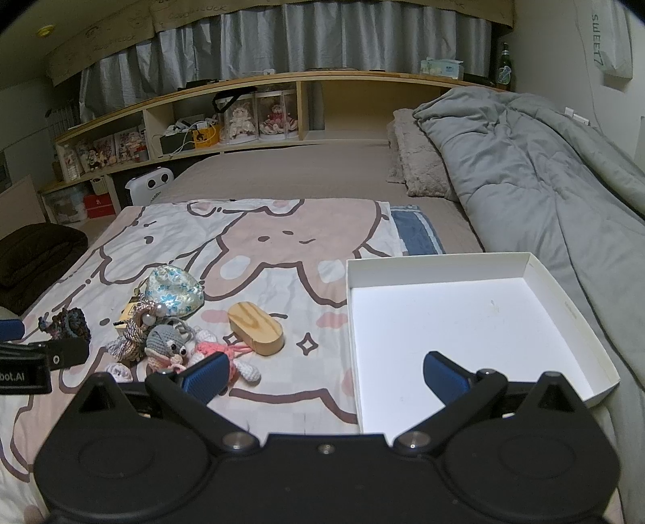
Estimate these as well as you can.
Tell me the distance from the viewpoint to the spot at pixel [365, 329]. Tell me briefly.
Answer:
I'd estimate 15.1 inches.
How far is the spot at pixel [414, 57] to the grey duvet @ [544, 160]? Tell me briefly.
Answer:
37.4 inches or so.
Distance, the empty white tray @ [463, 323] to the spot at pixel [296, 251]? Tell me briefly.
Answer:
Just about 12.1 inches.
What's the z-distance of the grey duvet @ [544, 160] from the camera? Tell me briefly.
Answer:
It's roughly 20.8 inches from the lens.
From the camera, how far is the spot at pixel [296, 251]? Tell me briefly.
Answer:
Roughly 20.9 inches from the viewpoint.
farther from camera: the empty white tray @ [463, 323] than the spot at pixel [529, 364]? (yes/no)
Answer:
yes
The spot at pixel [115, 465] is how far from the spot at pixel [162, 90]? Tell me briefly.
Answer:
Approximately 70.0 inches.
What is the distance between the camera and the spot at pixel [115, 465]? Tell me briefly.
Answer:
It's about 1.5 inches away.
